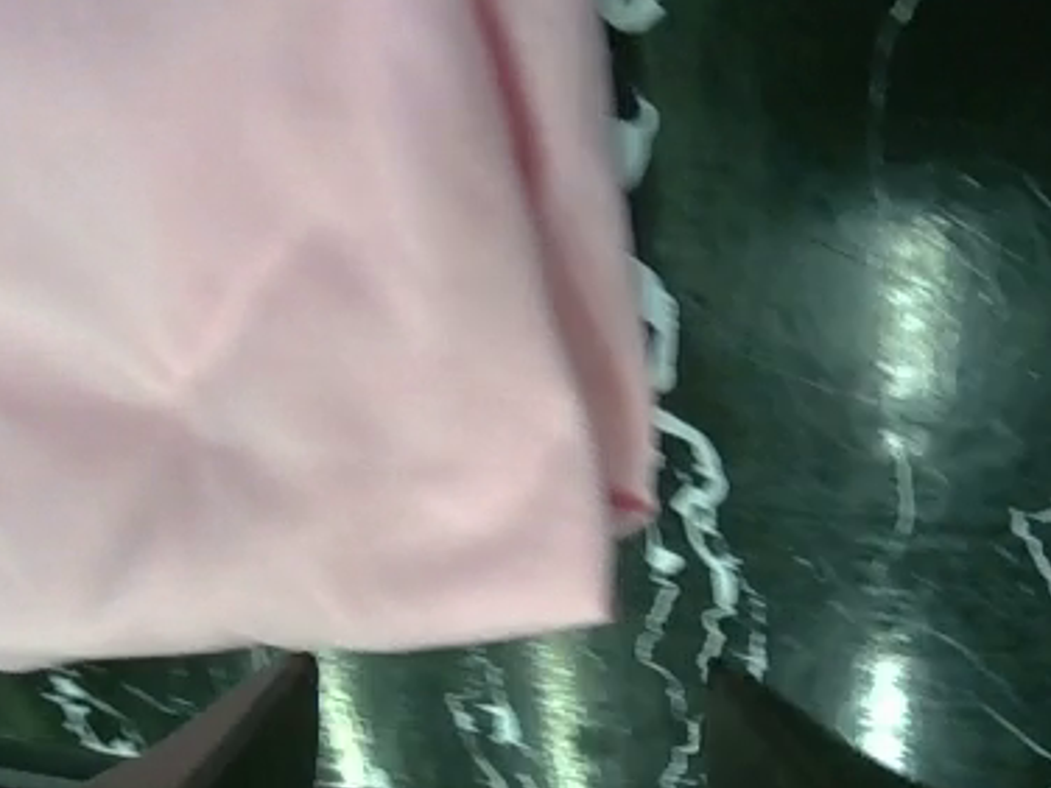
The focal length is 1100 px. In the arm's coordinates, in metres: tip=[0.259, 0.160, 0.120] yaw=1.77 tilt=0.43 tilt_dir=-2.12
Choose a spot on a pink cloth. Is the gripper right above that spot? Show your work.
Pink cloth: at (163, 205)
Going straight down, the gripper lands at: (674, 365)
Offset right in the image ≈ -0.097 m
Offset up in the image ≈ 0.037 m
Image right, in the arm's axes = (cos(yaw), sin(yaw)) = (cos(1.77), sin(1.77)) = (-0.198, 0.980)
Image up, in the arm's axes = (-sin(yaw), cos(yaw)) = (-0.980, -0.198)
Move = offset right × image right + offset up × image up = -0.097 × (-0.198, 0.980) + 0.037 × (-0.980, -0.198) = (-0.017, -0.102) m
New position = tip + move = (0.259, 0.160) + (-0.017, -0.102) = (0.242, 0.058) m
Distance to move = √((-0.017)² + (-0.102)²) = 0.103 m
Lined up (within 0.02 m)? 0.103 ≥ 0.02, so no
